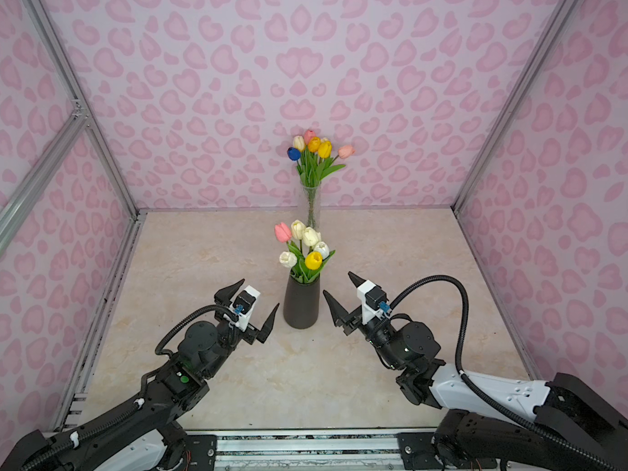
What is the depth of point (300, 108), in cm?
97.8
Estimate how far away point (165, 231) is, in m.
1.174
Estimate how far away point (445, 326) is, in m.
0.622
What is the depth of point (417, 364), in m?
0.615
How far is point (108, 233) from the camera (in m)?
1.119
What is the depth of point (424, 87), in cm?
93.6
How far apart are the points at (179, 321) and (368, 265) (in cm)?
71.2
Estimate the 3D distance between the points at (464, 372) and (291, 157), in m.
0.661
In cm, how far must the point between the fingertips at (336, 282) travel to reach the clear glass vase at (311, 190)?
37.9
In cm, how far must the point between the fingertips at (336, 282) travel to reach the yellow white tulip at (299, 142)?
43.4
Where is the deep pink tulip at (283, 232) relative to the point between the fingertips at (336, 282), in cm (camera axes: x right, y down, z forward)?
-11.7, -10.9, 1.5
